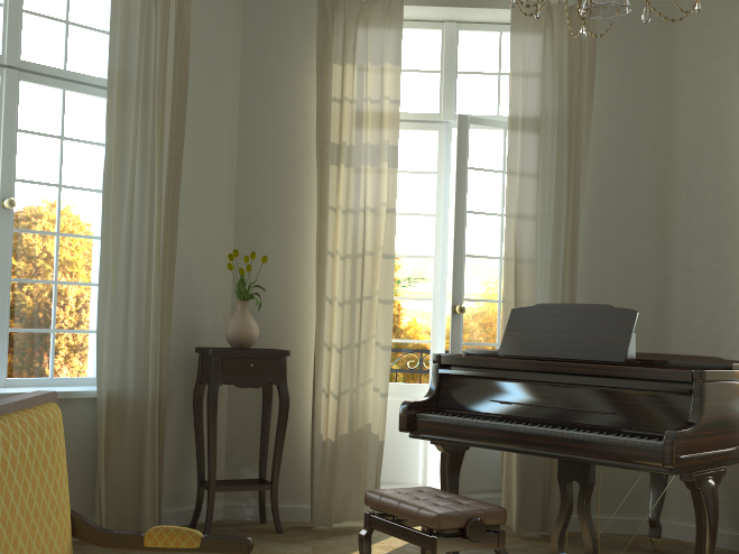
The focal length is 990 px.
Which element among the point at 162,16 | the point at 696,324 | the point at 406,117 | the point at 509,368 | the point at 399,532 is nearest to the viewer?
the point at 399,532

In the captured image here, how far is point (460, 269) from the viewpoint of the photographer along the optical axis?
6516 mm

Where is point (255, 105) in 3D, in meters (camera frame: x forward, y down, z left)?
(6.53, -1.12, 0.75)

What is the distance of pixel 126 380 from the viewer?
18.7ft

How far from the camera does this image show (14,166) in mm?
5703

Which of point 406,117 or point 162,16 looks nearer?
point 162,16

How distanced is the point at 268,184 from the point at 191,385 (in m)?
1.40

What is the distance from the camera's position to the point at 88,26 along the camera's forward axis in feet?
19.9

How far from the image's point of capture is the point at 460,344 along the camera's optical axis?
6.50 metres

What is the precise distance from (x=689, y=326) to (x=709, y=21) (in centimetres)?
195

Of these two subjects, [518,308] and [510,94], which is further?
[510,94]

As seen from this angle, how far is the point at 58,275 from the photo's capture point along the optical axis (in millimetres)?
5921

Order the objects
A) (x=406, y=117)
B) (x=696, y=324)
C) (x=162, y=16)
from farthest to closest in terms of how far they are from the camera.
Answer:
(x=406, y=117)
(x=696, y=324)
(x=162, y=16)

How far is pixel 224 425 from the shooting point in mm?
6422

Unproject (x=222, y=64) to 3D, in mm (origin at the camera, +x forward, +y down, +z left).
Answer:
(6432, -1373, 950)

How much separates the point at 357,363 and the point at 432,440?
139 cm

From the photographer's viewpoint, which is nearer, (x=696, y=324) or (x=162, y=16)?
(x=162, y=16)

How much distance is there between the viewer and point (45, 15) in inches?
231

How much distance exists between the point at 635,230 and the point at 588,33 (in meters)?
1.31

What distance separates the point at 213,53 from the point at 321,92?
739 millimetres

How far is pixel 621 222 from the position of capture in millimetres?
6557

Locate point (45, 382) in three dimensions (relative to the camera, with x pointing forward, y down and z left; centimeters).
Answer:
(583, 63, 192)

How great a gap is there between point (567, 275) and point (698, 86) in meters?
1.48
